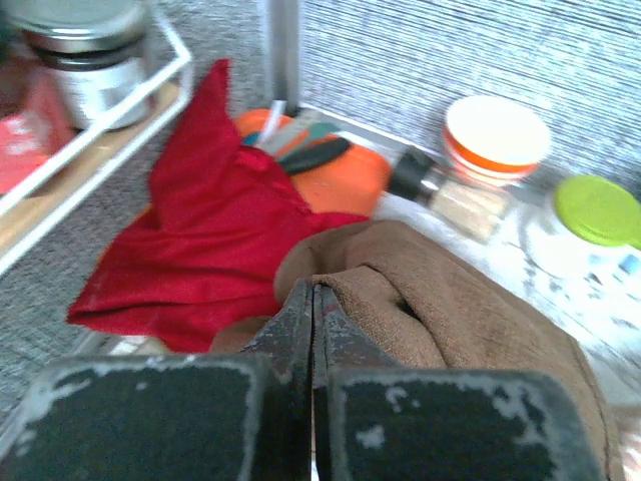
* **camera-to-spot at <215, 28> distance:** 411 millimetres
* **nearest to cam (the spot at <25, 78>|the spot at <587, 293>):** The spot at <25, 78>
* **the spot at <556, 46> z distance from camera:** 409 millimetres
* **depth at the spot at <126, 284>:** 359 millimetres
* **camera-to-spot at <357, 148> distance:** 492 millimetres
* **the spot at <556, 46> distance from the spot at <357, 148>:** 237 millimetres
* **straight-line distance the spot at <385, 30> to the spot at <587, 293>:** 379 millimetres
